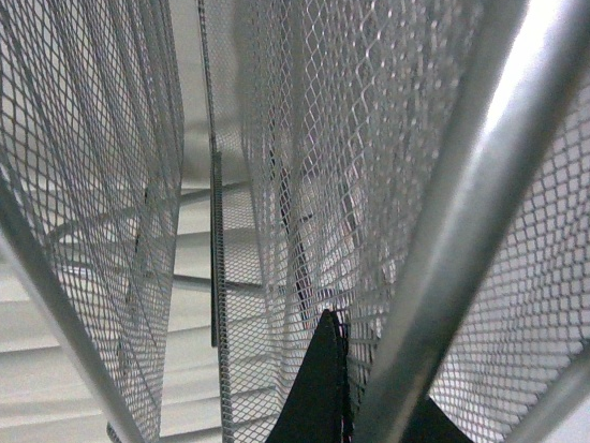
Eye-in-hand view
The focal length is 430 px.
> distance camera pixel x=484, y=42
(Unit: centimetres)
5.1 cm
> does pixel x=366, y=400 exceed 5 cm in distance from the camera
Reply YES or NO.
YES
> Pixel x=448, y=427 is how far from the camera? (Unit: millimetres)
64 mm
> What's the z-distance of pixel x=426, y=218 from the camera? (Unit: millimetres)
58 mm
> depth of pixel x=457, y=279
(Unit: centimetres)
5.8 cm
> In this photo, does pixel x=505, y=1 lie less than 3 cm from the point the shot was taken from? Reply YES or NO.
NO
